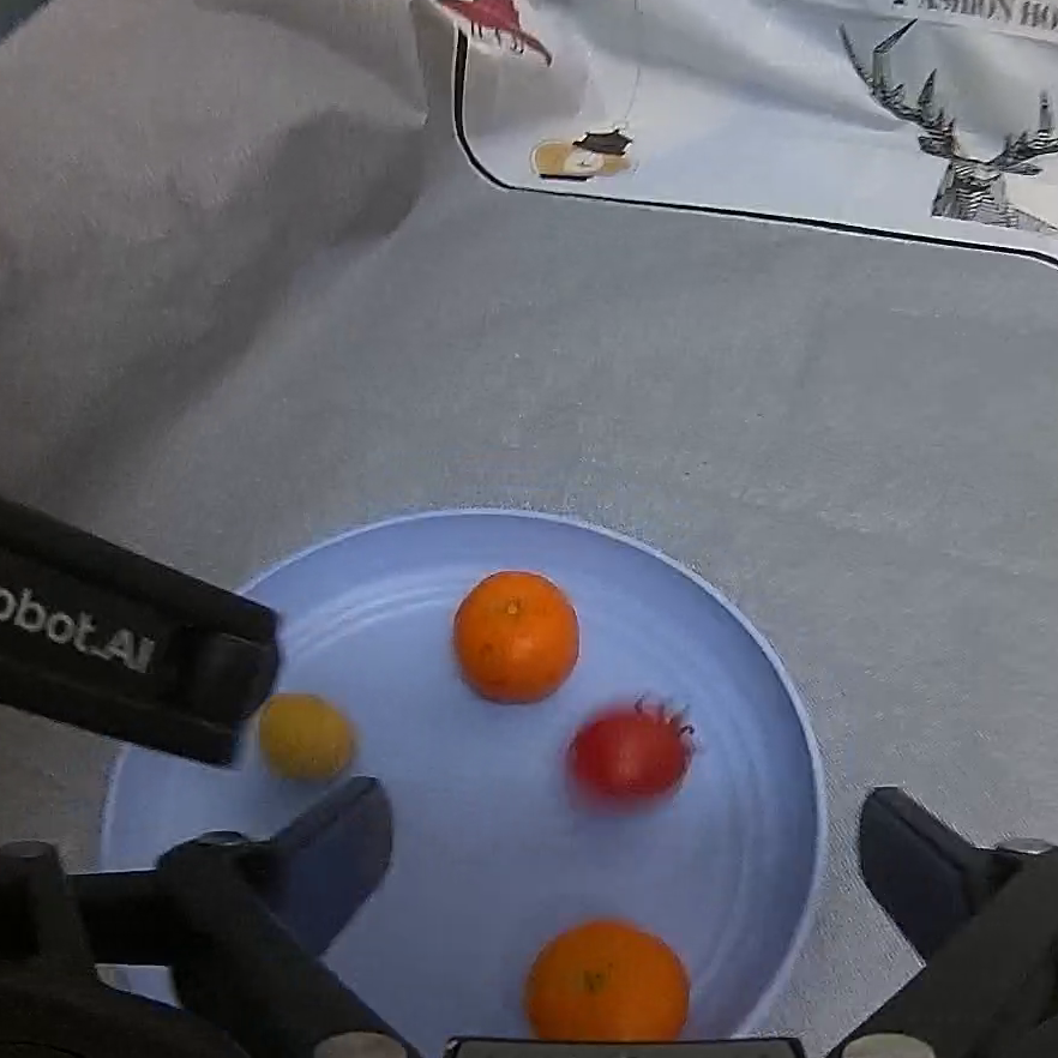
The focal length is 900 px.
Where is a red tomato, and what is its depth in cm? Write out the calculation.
Pixel: (631, 752)
Edge pixels: (569, 752), (691, 752)
Size in the image = 691 - 569 = 122 px
Real size ~ 3.3 cm
Distance from the camera = focal length * real size / size in the image = 900 * 3.3 / 122 = 24.3 cm
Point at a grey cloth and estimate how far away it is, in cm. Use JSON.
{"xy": [245, 313], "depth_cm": 35.0}
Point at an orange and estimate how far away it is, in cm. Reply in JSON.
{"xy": [605, 979], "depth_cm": 18.7}
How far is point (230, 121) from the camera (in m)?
0.310
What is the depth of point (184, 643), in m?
0.108
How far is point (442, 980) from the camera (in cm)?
21.1
